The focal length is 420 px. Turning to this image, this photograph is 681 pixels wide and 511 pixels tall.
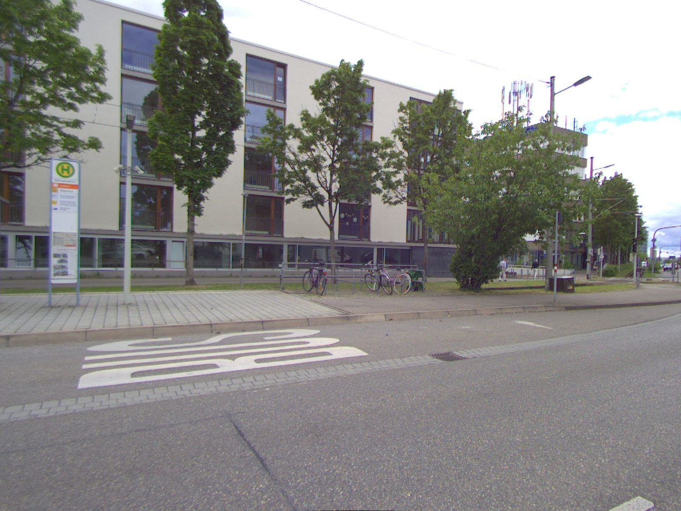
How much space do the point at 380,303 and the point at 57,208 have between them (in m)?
7.65

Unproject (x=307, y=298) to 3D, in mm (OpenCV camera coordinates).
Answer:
(-901, 1146, 11630)

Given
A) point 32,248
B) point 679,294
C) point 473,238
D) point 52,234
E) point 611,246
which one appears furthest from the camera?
point 611,246

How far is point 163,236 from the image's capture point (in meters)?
22.5

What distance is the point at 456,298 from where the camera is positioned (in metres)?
12.8

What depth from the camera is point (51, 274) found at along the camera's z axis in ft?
30.5

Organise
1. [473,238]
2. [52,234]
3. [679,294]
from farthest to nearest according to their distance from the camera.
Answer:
[679,294] → [473,238] → [52,234]

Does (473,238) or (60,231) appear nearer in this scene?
(60,231)

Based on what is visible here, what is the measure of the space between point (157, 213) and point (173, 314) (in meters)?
16.7

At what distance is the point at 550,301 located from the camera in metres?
13.2

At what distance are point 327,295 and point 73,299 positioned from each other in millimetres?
6208

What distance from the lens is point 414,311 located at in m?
10.4

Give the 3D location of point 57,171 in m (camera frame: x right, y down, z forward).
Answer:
(-6.11, -1.75, 9.37)

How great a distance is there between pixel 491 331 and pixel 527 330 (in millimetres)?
894

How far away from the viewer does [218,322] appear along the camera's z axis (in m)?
8.11

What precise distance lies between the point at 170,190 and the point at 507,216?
17.9m

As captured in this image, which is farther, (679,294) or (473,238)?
(679,294)

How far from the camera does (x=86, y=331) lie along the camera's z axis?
7087 millimetres

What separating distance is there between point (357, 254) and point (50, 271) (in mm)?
48902

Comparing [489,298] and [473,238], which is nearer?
[489,298]

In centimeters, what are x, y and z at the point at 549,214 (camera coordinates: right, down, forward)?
(709, -133, 1392)

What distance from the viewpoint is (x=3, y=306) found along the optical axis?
29.0 ft

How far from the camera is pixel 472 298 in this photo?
1288cm
